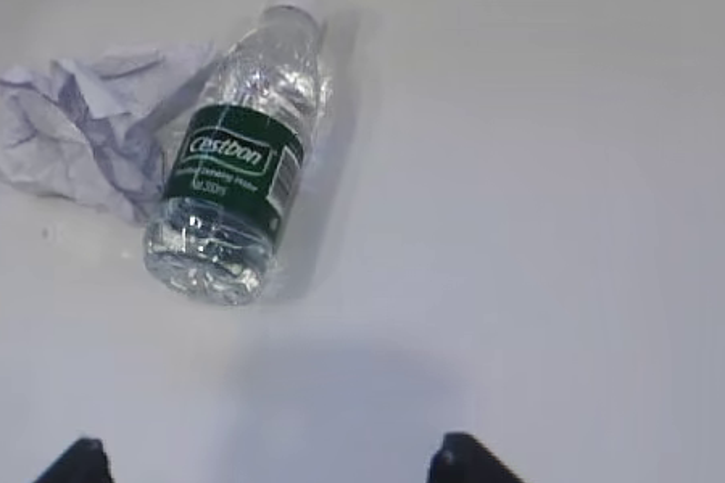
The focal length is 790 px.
Placing a thin print of this photo face down on a lightbox and looking down through the paper, which side would the white waste paper @ [81, 139] appear on: left or right?
right

If someone looks at a mirrored copy of this photo, which side, right or left, should they search for the white waste paper @ [81, 139]?
right

